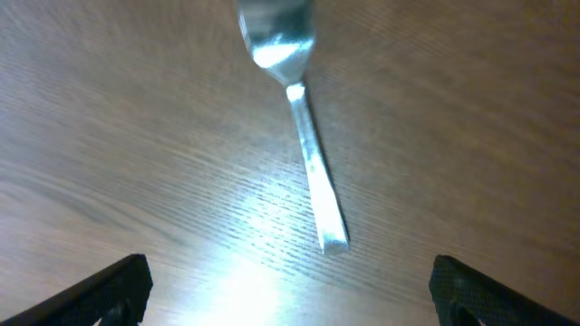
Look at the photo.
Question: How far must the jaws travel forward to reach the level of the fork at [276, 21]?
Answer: 6.0 cm

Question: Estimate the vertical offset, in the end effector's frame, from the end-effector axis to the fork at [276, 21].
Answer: up: 7.4 cm

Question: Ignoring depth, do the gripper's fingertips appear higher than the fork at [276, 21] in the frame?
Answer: no

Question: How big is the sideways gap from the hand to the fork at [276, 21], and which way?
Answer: left: 0.5 cm

